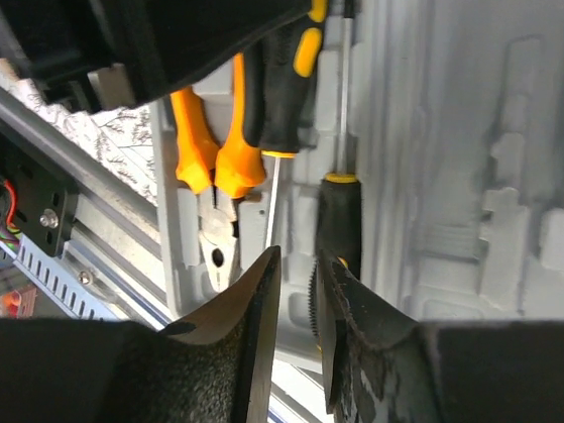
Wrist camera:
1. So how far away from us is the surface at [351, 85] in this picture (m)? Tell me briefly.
The camera is 0.16 m from the surface at [351, 85].
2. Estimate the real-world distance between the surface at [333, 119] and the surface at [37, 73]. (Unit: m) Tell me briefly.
About 0.11 m apart.
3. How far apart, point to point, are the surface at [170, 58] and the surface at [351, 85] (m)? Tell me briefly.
It comes to 0.08 m.
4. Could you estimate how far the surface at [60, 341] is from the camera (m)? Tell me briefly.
0.03 m from the camera.
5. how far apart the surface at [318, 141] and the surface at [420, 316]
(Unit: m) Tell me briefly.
It's about 0.09 m.
